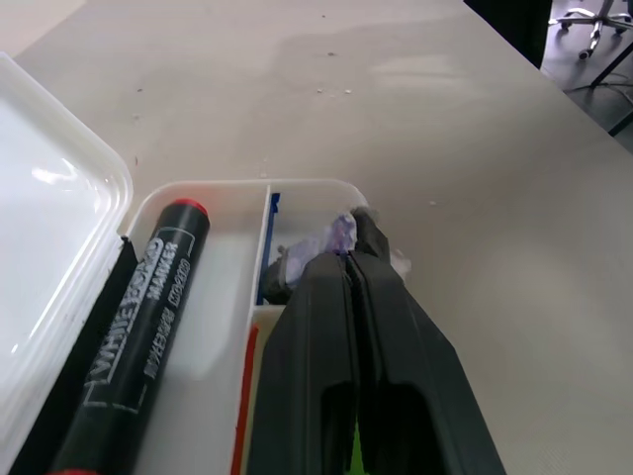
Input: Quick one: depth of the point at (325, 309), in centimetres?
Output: about 7.0 cm
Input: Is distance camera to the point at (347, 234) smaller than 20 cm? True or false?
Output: true
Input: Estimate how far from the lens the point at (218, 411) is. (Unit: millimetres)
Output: about 114 mm
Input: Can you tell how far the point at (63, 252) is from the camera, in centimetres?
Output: about 13.1 cm
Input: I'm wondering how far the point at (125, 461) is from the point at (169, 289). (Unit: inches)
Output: about 1.9 in
